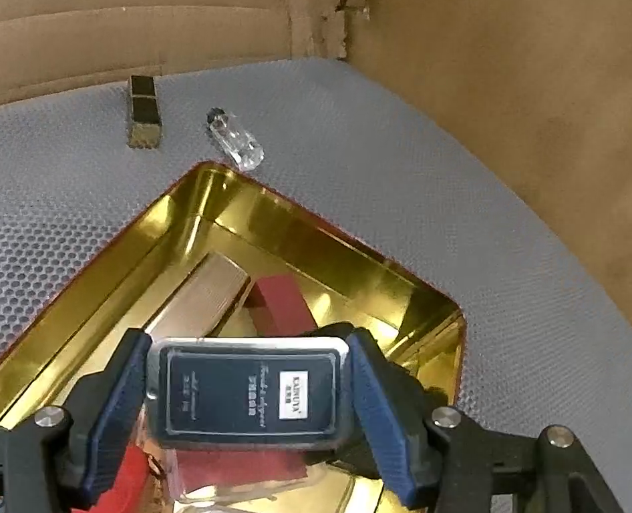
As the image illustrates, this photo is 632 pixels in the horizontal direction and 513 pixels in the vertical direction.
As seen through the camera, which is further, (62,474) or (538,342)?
(538,342)

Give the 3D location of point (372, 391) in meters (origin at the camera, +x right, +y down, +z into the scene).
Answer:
(0.014, 0.033, 0.096)

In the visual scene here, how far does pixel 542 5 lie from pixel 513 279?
0.29m

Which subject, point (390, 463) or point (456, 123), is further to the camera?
point (456, 123)

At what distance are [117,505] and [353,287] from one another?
0.558 feet

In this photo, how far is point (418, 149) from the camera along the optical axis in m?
0.42

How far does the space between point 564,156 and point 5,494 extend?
1.695ft

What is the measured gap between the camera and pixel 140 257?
0.612 ft

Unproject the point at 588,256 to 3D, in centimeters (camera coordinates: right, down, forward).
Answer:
(34.1, 0.8, 42.8)

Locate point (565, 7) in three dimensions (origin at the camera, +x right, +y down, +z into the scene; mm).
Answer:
(283, -250, 318)

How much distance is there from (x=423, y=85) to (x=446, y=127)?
59mm

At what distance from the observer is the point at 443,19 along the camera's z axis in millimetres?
416

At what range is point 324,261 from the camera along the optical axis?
0.23 metres

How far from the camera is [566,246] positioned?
0.44m

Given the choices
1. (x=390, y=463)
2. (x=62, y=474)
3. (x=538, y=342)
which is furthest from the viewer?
(x=538, y=342)

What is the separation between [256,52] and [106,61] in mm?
208

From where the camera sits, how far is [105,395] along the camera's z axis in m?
0.08

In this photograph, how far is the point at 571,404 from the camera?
0.28 meters

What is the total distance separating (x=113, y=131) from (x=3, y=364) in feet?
0.68

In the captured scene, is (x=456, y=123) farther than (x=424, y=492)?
Yes

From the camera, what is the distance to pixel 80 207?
215mm

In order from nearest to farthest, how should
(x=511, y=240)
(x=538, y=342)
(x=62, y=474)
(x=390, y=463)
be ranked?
(x=62, y=474), (x=390, y=463), (x=538, y=342), (x=511, y=240)

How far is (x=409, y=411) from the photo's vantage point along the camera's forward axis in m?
0.09
